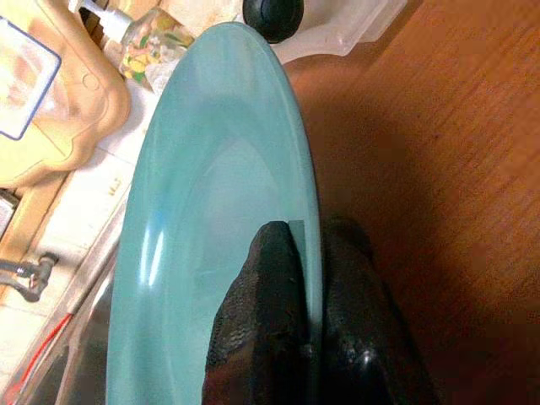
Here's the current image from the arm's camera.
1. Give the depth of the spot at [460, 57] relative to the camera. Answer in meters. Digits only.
0.140
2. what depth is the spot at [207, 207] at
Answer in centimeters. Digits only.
19.0
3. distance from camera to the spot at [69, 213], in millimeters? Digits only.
556
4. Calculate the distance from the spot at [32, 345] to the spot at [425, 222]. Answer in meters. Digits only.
0.808
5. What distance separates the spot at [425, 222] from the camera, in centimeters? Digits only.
12.5
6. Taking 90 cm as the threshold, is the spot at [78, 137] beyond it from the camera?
nope
